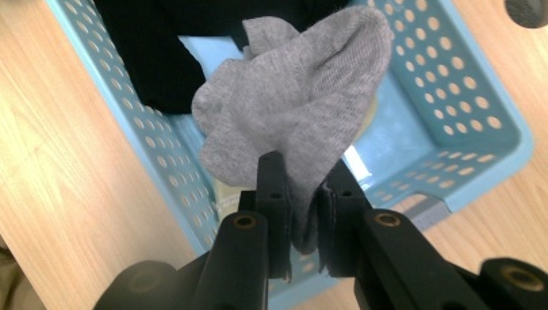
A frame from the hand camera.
Given the black garment located at <148, 56> and the grey sock located at <297, 122>, the farther one from the lens is the black garment.
From the light blue perforated basket located at <459, 102> to the black garment located at <148, 56> it is 0.24m.
The front-to-back separation from the light blue perforated basket located at <459, 102> back to the point at <11, 183> is 0.05m.
The front-to-back separation from the point at <195, 251> back to the point at <126, 50> is 0.05m.
The scene depth at the point at <372, 169> is 0.26m.
